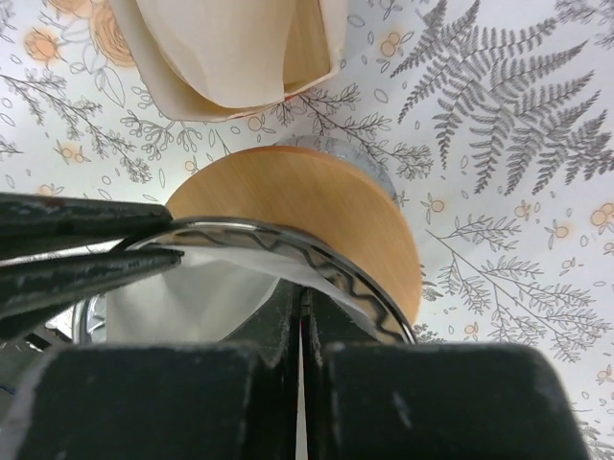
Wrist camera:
1. Okay, the surface at (59, 53) versus the surface at (395, 248): which one's closer to the camera?
A. the surface at (59, 53)
B. the surface at (395, 248)
B. the surface at (395, 248)
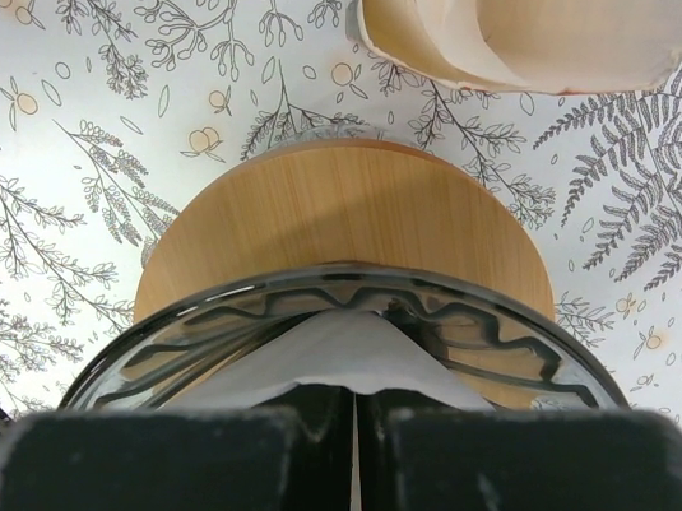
2. Okay, the surface at (437, 344) versus the surface at (125, 175): which one's closer to the camera?
A. the surface at (437, 344)
B. the surface at (125, 175)
A. the surface at (437, 344)
